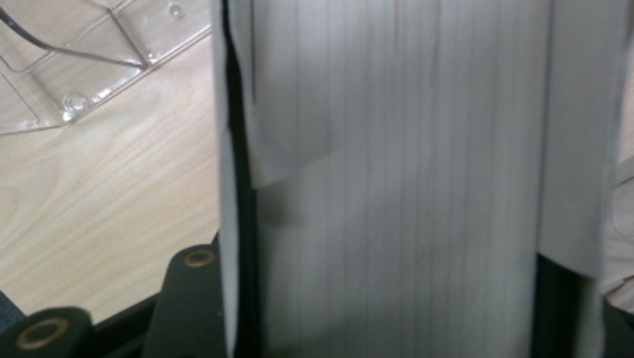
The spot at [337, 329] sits 63 mm from the camera.
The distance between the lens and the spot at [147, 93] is 266 mm.
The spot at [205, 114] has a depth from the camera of 273 mm.
